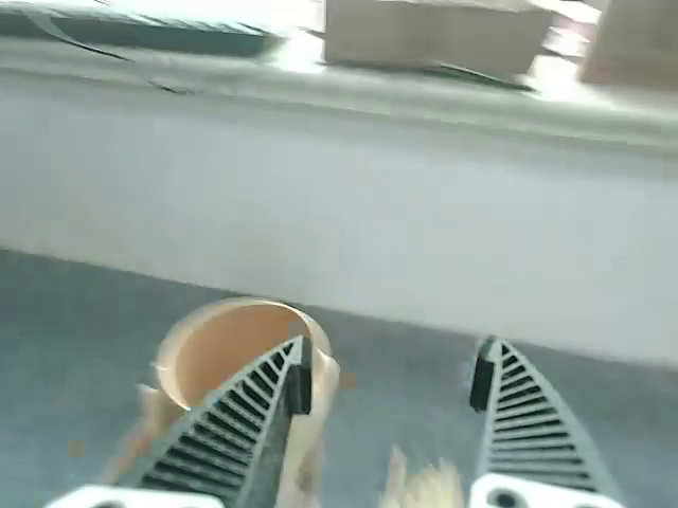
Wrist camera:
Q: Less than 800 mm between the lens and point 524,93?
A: Yes.
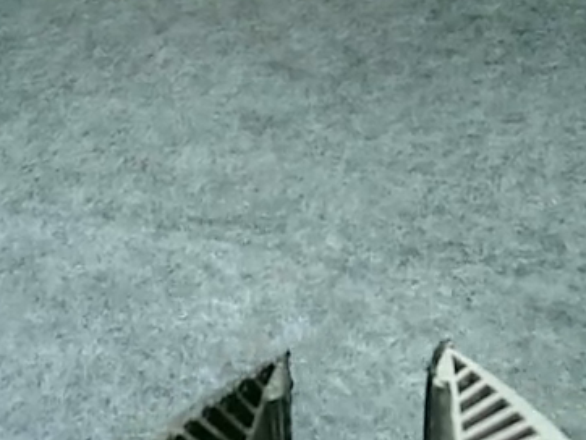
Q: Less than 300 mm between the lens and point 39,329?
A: Yes.
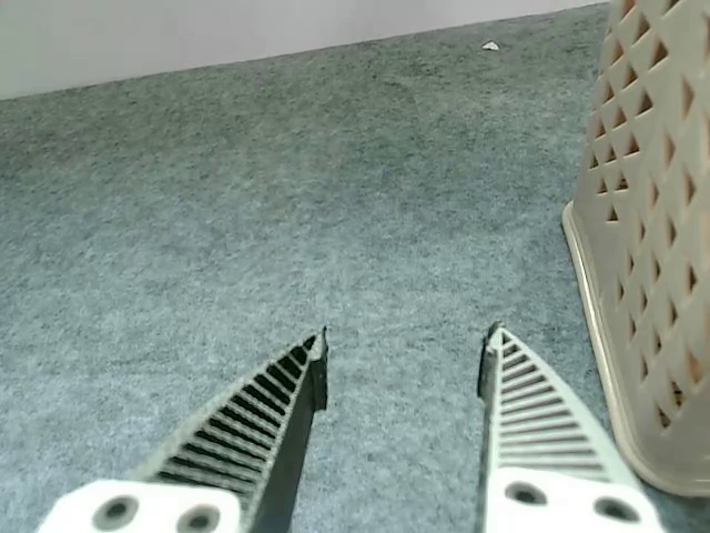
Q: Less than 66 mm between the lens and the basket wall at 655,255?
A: No.
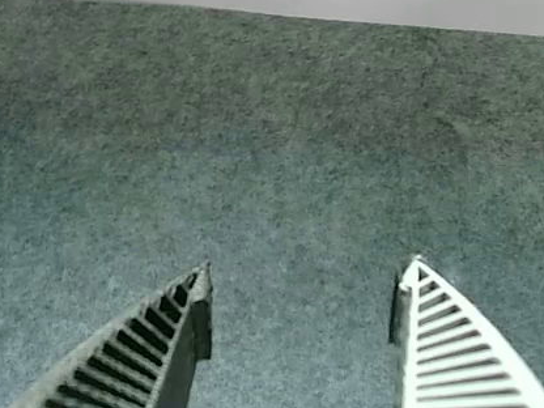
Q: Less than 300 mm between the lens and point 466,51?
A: No.
